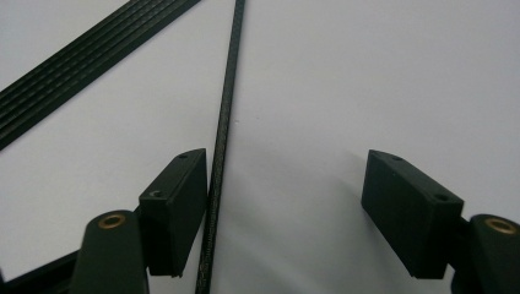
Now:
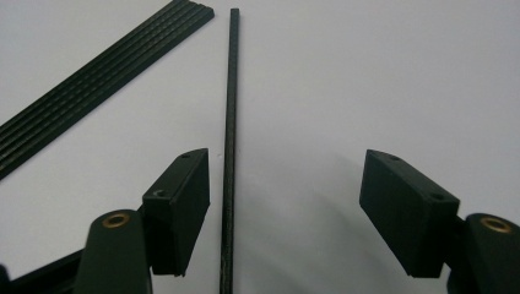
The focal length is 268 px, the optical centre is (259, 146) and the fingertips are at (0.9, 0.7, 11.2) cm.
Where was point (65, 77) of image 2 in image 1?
[51, 54]
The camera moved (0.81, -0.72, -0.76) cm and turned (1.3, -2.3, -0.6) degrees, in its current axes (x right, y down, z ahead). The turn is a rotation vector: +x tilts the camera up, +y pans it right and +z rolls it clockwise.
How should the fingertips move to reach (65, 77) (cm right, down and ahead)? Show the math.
In image 1: (51, 54)
Lens distortion: small
Without the rotation = (51, 54) rotated by (-1.3, 2.3, 0.6) degrees = (70, 61)
Shift in y = 61 - 77 = -16 px
Pixels from centre = 61 - 146 = -85 px
Depth = (focal length * move down - pixels from centre * move ahead) / shift = (268 * (-0.72) - (-85) * (-0.76)) / (-16) = (-192.96 - 64.6) / (-16) = -257.56 / (-16) = 16.1 cm
Right of the camera ~ -11.8 cm
Down from the camera ~ -4.2 cm
From the fingertips = (right, down, depth) - fingertips = (-11.8, -4.2, 16.1) - (0.9, 0.7, 11.2) = (-12.7, -4.9, 4.9) cm
Between the fingers? no
